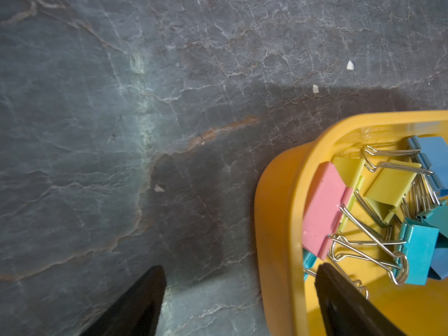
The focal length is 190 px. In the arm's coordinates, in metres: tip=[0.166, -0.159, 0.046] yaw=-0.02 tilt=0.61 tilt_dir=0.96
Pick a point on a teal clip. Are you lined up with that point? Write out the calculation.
Teal clip: pixel (420, 235)
Spot straight below the gripper: (220, 243)
Error right in the image: about 0.174 m
Error up in the image: about -0.007 m (measured parallel to the ground, though from here the point appears above the landing spot)
Image right, in the arm's axes = (cos(yaw), sin(yaw)) = (cos(-0.02), sin(-0.02)) = (1.000, -0.020)
Image up, in the arm's axes = (-sin(yaw), cos(yaw)) = (0.020, 1.000)
Move = error right * image right + error up * image up = 0.174 * (1.000, -0.020) + (-0.007) * (0.020, 1.000) = (0.174, -0.010) m
Target = tip + move = (0.166, -0.159) + (0.174, -0.010) = (0.340, -0.169) m
Length of the move = sqrt(0.174^2 + (-0.010)^2) = 0.174 m
Lined up (within 0.02 m)? 0.174 >= 0.02, so no
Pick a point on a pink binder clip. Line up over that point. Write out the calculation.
Pink binder clip: pixel (329, 193)
Spot straight below the gripper: (220, 243)
Error right in the image: about 0.065 m
Error up in the image: about 0.034 m
Image right, in the arm's axes = (cos(yaw), sin(yaw)) = (cos(-0.02), sin(-0.02)) = (1.000, -0.020)
Image up, in the arm's axes = (-sin(yaw), cos(yaw)) = (0.020, 1.000)
Move = error right * image right + error up * image up = 0.065 * (1.000, -0.020) + 0.034 * (0.020, 1.000) = (0.066, 0.033) m
Target = tip + move = (0.166, -0.159) + (0.066, 0.033) = (0.232, -0.126) m
Length of the move = sqrt(0.066^2 + 0.033^2) = 0.074 m
Lined up before moving (within 0.02 m)? 0.074 >= 0.02, so no
